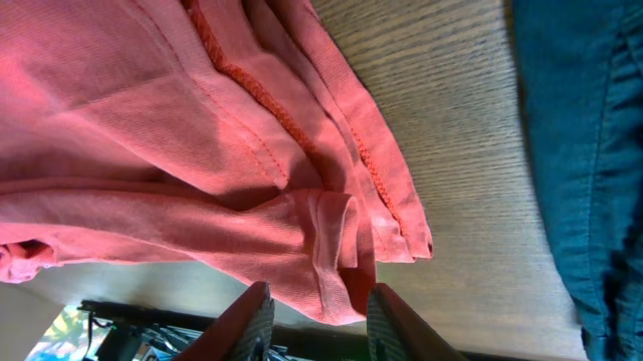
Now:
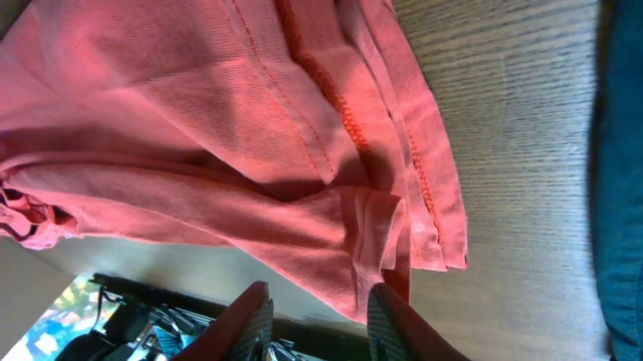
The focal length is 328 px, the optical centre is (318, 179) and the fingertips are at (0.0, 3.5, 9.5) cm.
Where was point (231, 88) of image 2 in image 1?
[169, 104]
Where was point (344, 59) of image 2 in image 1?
[269, 66]
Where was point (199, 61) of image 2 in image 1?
[132, 80]
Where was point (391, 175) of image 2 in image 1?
[342, 175]
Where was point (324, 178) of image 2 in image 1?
[277, 184]
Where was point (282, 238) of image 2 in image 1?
[243, 246]
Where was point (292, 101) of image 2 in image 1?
[230, 112]
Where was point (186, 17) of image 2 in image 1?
[110, 38]
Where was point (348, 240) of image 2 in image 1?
[306, 242]
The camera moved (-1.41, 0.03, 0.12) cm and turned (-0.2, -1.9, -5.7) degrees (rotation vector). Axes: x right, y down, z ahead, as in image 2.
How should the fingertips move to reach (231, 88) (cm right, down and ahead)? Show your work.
In image 1: (169, 104)
Lens distortion: small
Corrected for the turn = (169, 104) rotated by (0.2, 1.9, 5.7) degrees = (190, 90)
Disparity in x = 190 - 231 = -41 px
Pixels from centre = 190 - 318 = -128 px
Depth = (focal length * move right - pixels from centre * move ahead) / disparity = (328 * (-1.41) - (-128) * 0.12) / (-41) = (-462.48 - (-15.36)) / (-41) = -447.12 / (-41) = 10.9 cm
Right of the camera = (x - centre x) * depth / focal length = (231 - 318) * 10.9 / 328 = -2.9 cm
Down from the camera = (y - centre y) * depth / focal length = (88 - 179) * 10.9 / 328 = -3.0 cm
From the fingertips = (right, down, depth) - fingertips = (-2.9, -3.0, 10.9) - (0.0, 3.5, 9.5) = (-2.9, -6.5, 1.4) cm
Would the fingertips close on that exact spot? no
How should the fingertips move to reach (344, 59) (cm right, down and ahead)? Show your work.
In image 1: (269, 66)
Lens distortion: small
Corrected for the turn = (269, 66) rotated by (0.2, 1.9, 5.7) degrees = (291, 61)
Disparity in x = 291 - 344 = -53 px
Pixels from centre = 291 - 318 = -27 px
Depth = (focal length * move right - pixels from centre * move ahead) / disparity = (328 * (-1.41) - (-27) * 0.12) / (-53) = (-462.48 - (-3.24)) / (-53) = -459.24 / (-53) = 8.7 cm
Right of the camera = (x - centre x) * depth / focal length = (344 - 318) * 8.7 / 328 = 0.7 cm
Down from the camera = (y - centre y) * depth / focal length = (59 - 179) * 8.7 / 328 = -3.2 cm
From the fingertips = (right, down, depth) - fingertips = (0.7, -3.2, 8.7) - (0.0, 3.5, 9.5) = (0.7, -6.7, -0.8) cm
Would the fingertips close on that exact spot? no
